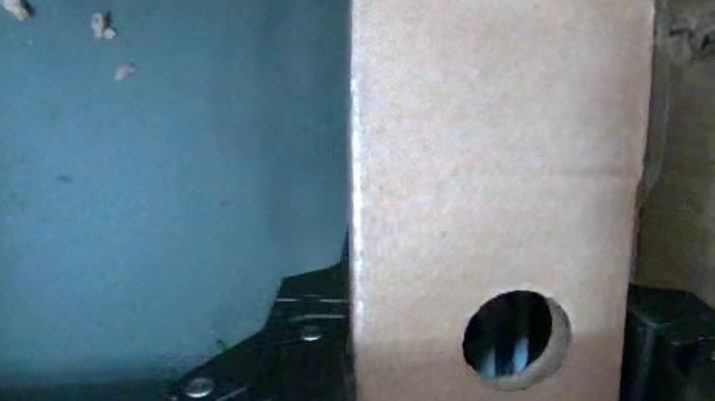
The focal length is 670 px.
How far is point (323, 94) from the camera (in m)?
0.26
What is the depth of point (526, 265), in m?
0.12
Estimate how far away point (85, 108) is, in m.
0.25
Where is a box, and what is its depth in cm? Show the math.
Position in the image: (503, 218)
Edge pixels: (353, 207), (636, 209)
Span in the image = √((636 - 353)² + (209 - 207)²) = 283 px
Real span ≈ 5.2 cm
Distance from the camera = focal length · real span / span in the image = 670 · 5.2 / 283 = 12.3 cm
